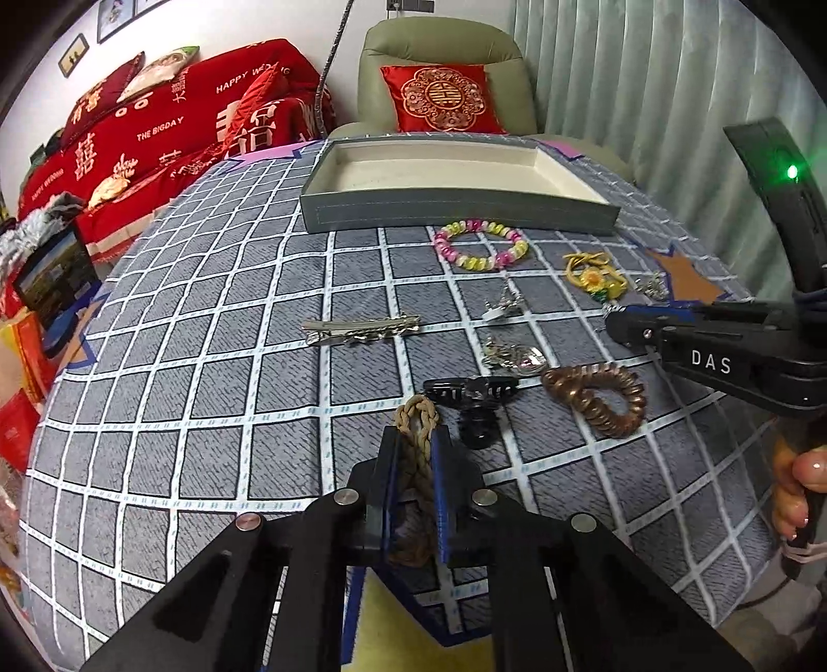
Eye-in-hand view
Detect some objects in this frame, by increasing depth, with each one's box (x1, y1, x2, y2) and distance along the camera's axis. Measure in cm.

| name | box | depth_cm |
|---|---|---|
| brown spiral hair tie | [541, 362, 647, 438] | 12.5 |
| black hair claw clip | [424, 376, 518, 450] | 12.8 |
| silver hair clip | [482, 338, 548, 377] | 15.7 |
| silver hair clip | [301, 315, 420, 346] | 16.9 |
| silver hair clip | [482, 284, 526, 322] | 18.8 |
| yellow flower hair tie | [563, 252, 628, 303] | 19.6 |
| colorful bead bracelet | [433, 219, 528, 271] | 20.9 |
| silver hair clip | [634, 274, 669, 302] | 21.5 |
| gray shallow box | [301, 134, 619, 235] | 31.3 |
| red cushion | [381, 65, 507, 134] | 87.6 |

